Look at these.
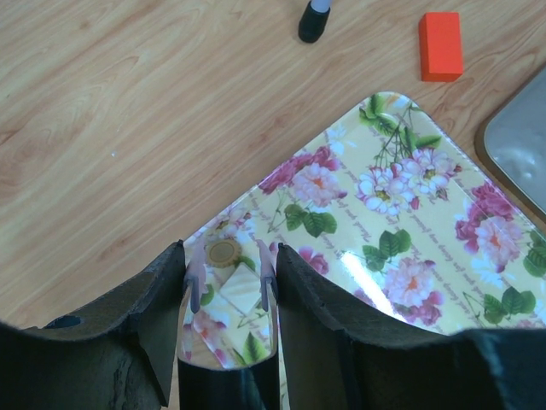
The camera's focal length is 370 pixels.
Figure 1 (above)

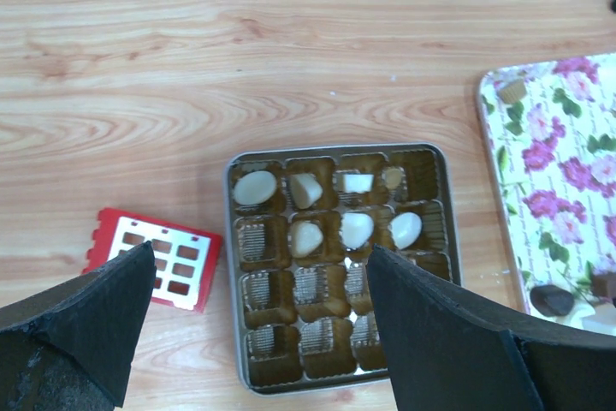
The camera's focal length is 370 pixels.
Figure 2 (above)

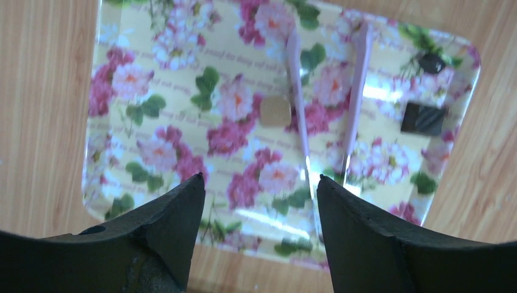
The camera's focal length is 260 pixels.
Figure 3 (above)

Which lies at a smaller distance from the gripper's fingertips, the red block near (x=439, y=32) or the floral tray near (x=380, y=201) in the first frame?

the floral tray

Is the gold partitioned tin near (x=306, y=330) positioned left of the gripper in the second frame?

nope

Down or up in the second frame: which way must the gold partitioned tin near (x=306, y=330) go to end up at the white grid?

up

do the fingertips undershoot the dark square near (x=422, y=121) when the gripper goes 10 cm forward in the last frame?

nope

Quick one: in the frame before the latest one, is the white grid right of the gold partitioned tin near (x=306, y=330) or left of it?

left

